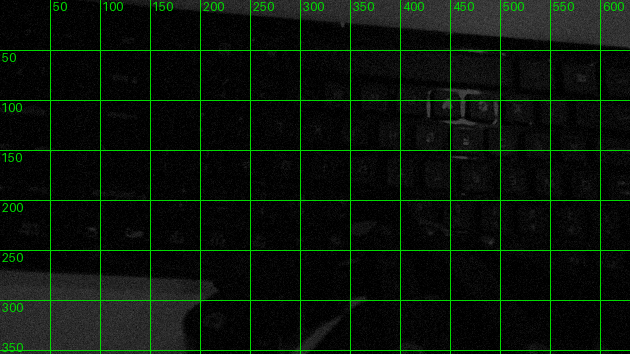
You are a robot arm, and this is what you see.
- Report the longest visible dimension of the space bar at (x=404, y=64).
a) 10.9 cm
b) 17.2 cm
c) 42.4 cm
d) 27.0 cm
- a
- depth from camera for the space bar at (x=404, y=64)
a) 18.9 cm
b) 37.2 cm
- a
